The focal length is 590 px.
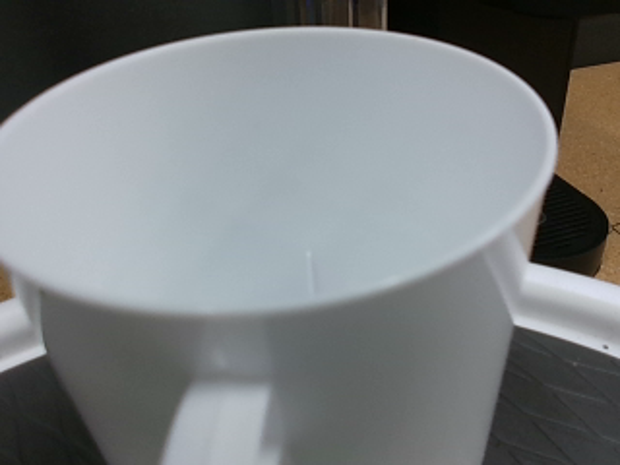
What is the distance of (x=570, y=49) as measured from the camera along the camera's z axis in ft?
1.498

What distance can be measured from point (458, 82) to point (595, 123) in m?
0.641

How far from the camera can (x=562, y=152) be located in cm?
61.3

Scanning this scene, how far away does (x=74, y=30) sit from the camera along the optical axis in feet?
2.014

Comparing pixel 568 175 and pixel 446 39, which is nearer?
pixel 446 39

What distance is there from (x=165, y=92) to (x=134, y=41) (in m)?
0.580

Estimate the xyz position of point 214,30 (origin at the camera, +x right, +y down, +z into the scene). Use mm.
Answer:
(-115, -219, 648)

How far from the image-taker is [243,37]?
0.348 ft

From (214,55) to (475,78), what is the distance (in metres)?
0.046

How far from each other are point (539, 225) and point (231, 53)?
0.394 m

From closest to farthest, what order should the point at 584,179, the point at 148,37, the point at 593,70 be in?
the point at 584,179
the point at 148,37
the point at 593,70

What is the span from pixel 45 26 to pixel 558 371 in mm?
619

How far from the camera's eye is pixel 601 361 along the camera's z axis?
14.6 centimetres

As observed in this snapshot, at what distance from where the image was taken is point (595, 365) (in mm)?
146

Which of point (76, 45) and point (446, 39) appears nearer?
point (446, 39)

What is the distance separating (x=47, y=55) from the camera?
62.0 cm

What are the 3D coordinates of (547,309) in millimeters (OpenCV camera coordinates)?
(58, 20, 153)

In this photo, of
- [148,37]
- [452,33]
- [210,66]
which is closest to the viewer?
[210,66]

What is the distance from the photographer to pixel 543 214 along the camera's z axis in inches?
18.39

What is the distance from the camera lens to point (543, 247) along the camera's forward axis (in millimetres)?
433

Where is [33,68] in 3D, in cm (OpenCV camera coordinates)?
(-29.8, -17.0, 62.3)

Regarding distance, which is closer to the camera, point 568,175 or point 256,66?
point 256,66
